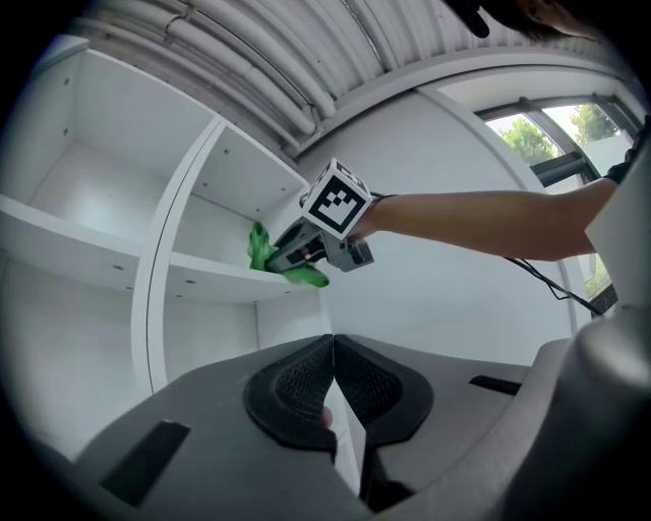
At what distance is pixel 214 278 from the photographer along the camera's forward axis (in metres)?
0.176

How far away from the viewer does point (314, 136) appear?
2.680 feet

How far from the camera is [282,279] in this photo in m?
0.253

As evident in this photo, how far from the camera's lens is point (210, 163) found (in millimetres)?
285

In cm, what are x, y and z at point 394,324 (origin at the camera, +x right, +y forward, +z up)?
(25.4, 55.8, -25.6)

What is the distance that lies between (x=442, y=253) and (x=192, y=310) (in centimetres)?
81.3

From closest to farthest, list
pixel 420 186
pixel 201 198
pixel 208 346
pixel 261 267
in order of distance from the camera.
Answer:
pixel 261 267
pixel 208 346
pixel 201 198
pixel 420 186

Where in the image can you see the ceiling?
(264, 61)

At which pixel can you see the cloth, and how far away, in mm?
(303, 274), 246 mm

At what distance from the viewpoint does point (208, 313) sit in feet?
1.016

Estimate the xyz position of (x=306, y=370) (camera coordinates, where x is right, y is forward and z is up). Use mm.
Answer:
(-13, 75, -62)

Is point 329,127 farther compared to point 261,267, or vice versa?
point 329,127

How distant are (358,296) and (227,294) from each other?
518 millimetres

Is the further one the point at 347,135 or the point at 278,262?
the point at 347,135

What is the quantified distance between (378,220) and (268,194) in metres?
0.377

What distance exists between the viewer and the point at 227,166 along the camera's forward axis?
31.1cm

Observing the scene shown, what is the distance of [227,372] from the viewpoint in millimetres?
54

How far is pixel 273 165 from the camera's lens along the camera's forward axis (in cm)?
34.9

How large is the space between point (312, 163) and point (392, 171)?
619 mm
